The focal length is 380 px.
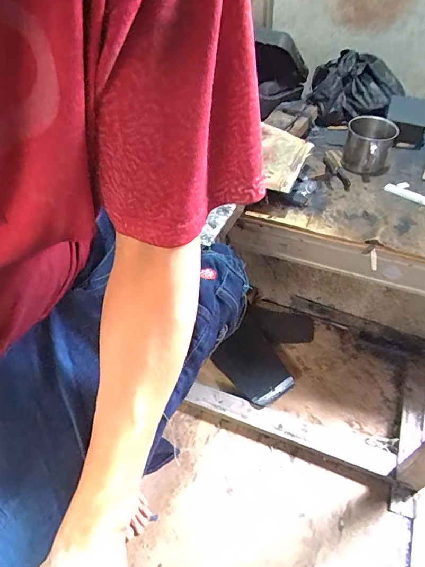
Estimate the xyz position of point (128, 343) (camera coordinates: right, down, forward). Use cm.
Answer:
(-6.9, 4.9, 31.4)

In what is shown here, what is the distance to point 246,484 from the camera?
111.4cm

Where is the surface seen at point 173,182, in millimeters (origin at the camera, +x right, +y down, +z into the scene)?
(-27, -69, 262)

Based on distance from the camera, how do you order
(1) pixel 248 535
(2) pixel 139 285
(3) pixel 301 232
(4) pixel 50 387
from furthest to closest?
(1) pixel 248 535, (3) pixel 301 232, (4) pixel 50 387, (2) pixel 139 285

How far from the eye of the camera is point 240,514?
3.510 feet

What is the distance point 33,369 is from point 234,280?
0.245m

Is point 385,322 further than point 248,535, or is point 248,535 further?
point 385,322

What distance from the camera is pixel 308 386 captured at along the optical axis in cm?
126.5

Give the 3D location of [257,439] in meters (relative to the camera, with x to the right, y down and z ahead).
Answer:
(0.139, 0.481, 1.189)

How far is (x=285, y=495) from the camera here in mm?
1078

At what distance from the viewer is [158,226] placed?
0.941 ft

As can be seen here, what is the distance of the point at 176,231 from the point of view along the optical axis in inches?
11.35

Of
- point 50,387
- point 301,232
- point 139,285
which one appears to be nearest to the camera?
point 139,285

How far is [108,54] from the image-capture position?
20.1 centimetres

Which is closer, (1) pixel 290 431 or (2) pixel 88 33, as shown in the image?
(2) pixel 88 33

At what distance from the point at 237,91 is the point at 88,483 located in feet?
1.045

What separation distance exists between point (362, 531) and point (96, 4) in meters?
1.270

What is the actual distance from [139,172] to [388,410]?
1.220 meters

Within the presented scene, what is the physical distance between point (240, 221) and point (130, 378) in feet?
1.295

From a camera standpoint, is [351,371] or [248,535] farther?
[351,371]

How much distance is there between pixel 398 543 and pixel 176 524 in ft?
1.950

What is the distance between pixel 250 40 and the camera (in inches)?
9.66

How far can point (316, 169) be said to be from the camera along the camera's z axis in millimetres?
668
